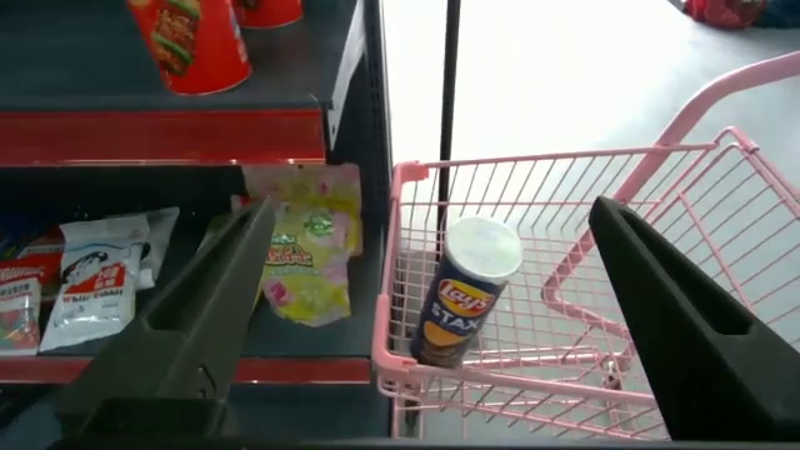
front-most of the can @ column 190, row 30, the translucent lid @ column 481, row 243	The can
